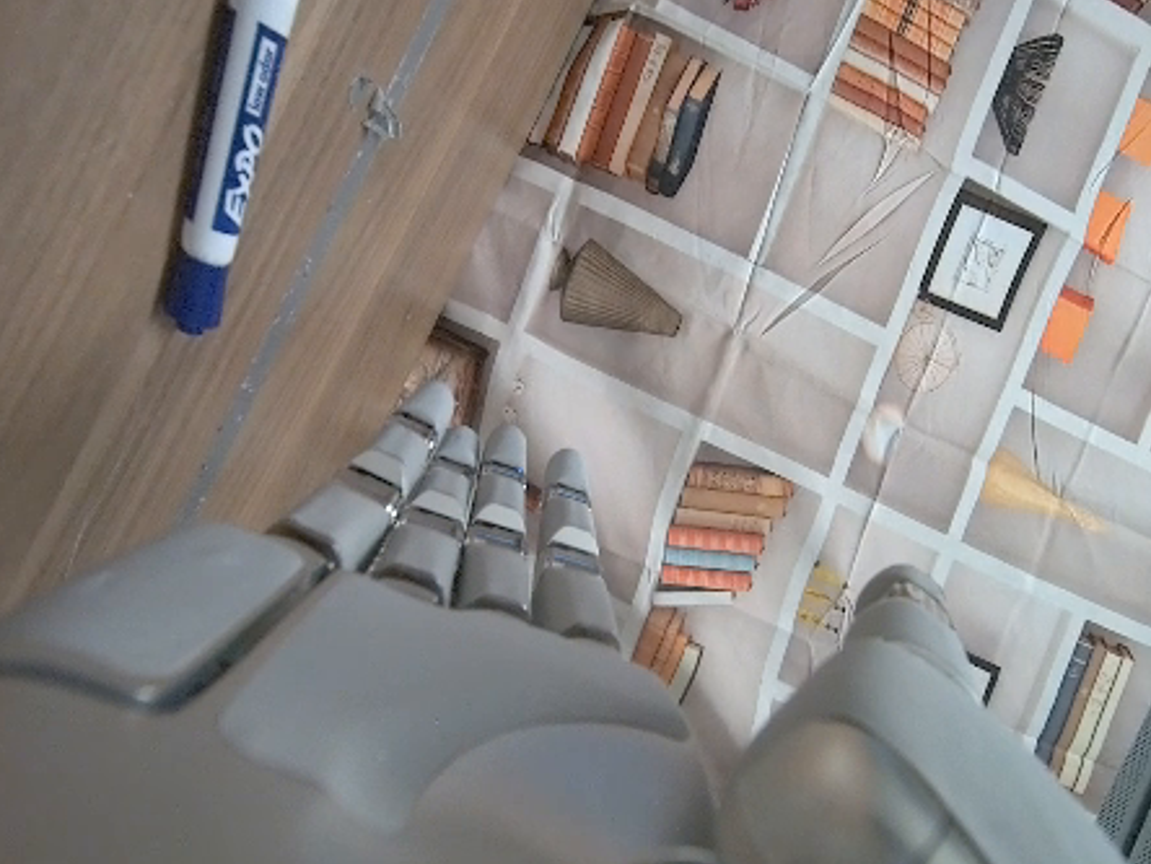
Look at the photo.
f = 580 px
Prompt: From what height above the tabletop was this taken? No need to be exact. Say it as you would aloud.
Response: fifteen centimetres

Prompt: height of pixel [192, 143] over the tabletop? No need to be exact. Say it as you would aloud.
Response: zero centimetres

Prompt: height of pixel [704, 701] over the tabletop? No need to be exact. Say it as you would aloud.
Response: forty centimetres

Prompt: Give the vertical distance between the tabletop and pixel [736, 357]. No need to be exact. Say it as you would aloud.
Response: twenty-eight centimetres

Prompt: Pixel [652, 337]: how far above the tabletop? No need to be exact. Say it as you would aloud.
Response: nineteen centimetres

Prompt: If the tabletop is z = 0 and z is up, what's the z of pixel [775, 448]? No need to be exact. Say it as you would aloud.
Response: thirty-six centimetres

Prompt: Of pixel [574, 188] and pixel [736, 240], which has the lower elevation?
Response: pixel [574, 188]

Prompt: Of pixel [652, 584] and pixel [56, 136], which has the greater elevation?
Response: pixel [652, 584]

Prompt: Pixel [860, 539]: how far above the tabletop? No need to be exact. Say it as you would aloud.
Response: forty-eight centimetres

